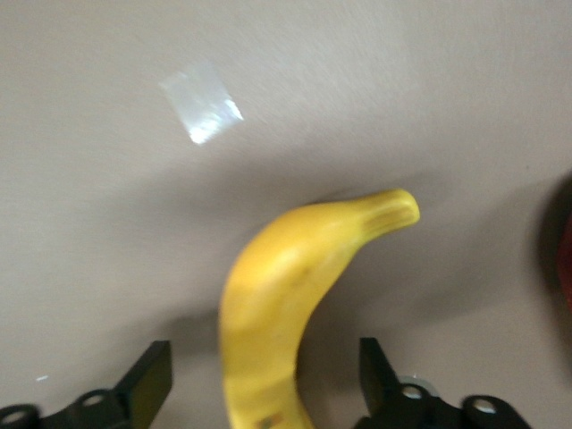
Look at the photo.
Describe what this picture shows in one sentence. A yellow banana lies on a plain light surface between two black gripper fingers, with a small piece of clear, shiny material above it and part of a red object at the right edge.
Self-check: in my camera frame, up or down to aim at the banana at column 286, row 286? up
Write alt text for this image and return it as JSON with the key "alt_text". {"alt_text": "Close view of a yellow banana on a pale surface, with black gripper fingers on either side of it at the bottom of the frame."}
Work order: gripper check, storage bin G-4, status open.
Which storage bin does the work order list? Bin G-4
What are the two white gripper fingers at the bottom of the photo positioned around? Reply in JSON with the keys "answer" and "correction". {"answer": "a banana", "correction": "The gripper fingers are black, not white."}
